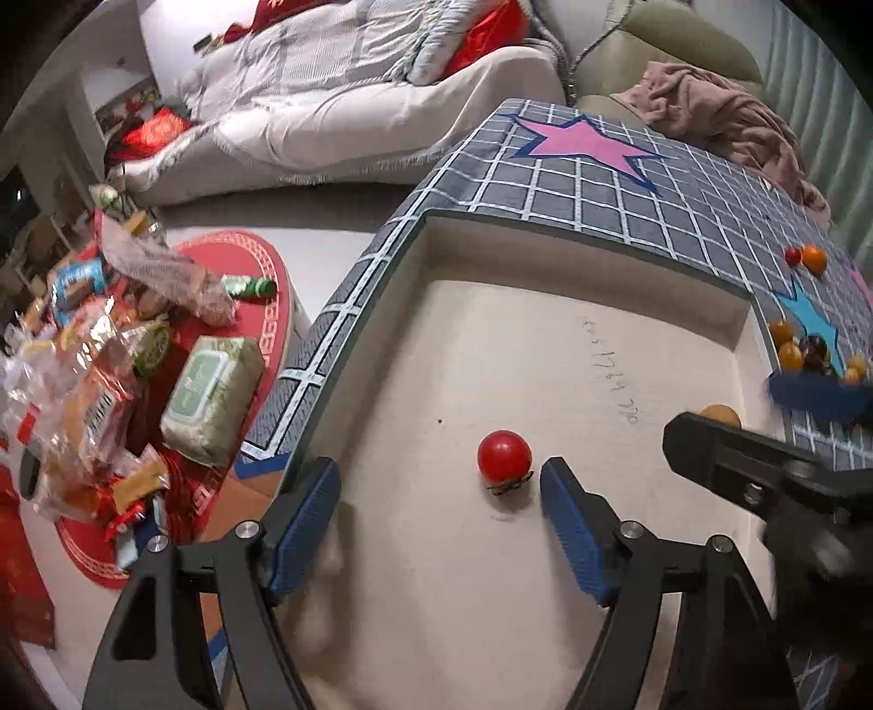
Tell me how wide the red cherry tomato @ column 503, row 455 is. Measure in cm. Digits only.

2

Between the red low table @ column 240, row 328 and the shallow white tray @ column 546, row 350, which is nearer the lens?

shallow white tray

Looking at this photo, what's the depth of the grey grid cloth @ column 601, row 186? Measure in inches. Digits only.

10

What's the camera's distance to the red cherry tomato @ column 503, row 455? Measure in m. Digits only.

0.11

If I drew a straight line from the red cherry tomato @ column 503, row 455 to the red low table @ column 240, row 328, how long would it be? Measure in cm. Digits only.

46

